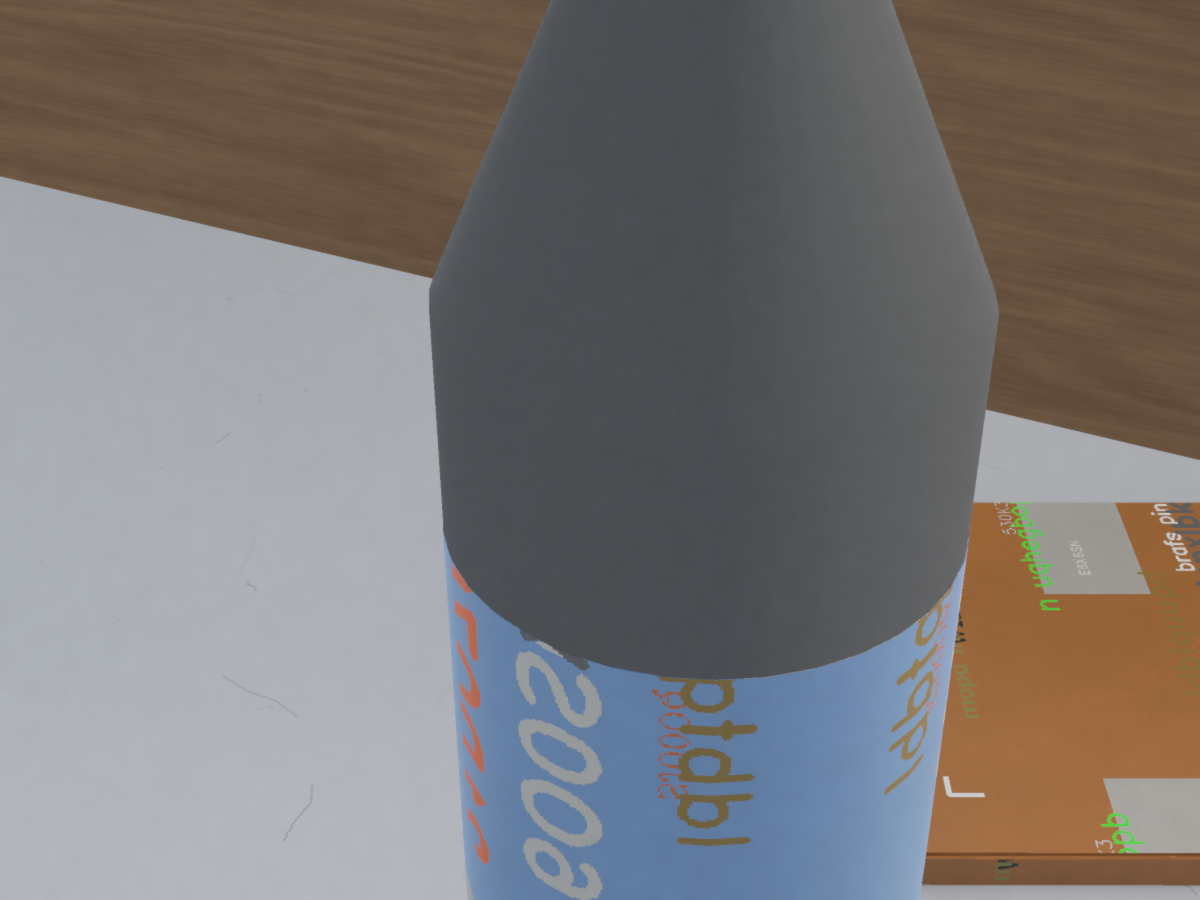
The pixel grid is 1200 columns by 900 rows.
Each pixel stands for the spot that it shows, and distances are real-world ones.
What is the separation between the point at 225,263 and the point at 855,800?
44.2 centimetres

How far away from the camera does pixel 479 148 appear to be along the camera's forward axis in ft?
3.194

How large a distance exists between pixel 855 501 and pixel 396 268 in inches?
33.23

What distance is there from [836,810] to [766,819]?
0.011 m

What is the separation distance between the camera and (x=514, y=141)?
221 mm

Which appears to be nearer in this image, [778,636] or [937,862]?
[778,636]

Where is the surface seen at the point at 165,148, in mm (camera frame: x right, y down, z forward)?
(-259, -180, 1075)

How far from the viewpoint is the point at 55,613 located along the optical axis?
0.480 metres

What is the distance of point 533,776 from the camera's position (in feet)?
0.830

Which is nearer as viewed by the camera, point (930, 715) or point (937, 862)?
point (930, 715)

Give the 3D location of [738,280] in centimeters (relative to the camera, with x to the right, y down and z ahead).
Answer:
(1.6, -2.0, 20.8)

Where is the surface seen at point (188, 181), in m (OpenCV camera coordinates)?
(-0.246, -0.161, 1.081)

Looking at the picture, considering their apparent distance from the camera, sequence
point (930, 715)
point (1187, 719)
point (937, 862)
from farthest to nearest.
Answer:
point (1187, 719) → point (937, 862) → point (930, 715)

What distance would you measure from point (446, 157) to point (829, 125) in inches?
31.37

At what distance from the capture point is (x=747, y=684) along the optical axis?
0.761 feet

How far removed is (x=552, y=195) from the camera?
21.4 cm

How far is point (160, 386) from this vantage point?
1.884 feet

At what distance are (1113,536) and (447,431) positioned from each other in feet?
0.983

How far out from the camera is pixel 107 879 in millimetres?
402

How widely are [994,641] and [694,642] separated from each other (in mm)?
244

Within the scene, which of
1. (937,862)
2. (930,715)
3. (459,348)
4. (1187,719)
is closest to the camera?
(459,348)

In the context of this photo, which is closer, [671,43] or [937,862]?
[671,43]

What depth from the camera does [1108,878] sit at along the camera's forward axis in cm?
39.8
